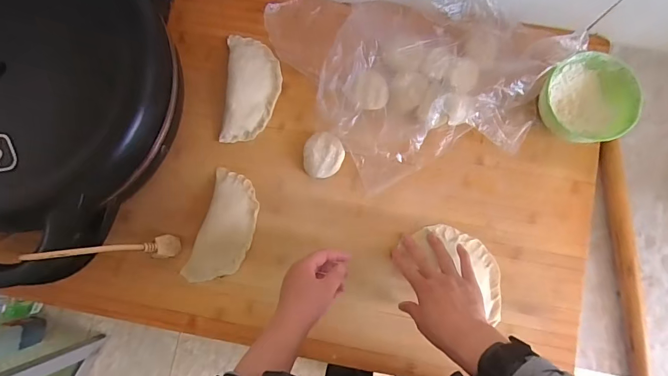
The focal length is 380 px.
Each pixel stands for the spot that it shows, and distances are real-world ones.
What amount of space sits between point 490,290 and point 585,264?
14.8 cm

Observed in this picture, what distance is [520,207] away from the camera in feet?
1.892

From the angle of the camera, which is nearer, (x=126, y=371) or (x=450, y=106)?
(x=450, y=106)

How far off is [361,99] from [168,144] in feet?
0.940

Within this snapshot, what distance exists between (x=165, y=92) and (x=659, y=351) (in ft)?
2.583

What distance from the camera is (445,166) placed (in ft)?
1.885

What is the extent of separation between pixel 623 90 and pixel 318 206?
1.503ft

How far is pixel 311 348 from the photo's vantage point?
1.765 ft

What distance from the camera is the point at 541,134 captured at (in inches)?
23.05

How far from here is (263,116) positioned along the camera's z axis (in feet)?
1.938

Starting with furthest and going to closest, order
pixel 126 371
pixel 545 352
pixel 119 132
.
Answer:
pixel 126 371, pixel 545 352, pixel 119 132

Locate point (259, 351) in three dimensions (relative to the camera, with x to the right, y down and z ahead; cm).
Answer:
(-7.7, 16.8, 39.3)

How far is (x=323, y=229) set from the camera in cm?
56.6

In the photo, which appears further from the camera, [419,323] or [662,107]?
[662,107]

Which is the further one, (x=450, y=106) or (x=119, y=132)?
(x=450, y=106)

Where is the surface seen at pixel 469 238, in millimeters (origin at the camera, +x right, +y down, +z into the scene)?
(200, 75, 563)

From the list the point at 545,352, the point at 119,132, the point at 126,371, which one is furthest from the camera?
the point at 126,371

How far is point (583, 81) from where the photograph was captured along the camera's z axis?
56.0 cm

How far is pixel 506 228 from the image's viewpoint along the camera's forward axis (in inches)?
22.43

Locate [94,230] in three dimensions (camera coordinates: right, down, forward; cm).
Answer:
(-31.2, 5.5, 49.7)

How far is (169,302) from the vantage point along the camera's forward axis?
564 millimetres

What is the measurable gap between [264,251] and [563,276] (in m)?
0.439

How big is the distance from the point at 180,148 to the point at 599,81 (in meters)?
0.625
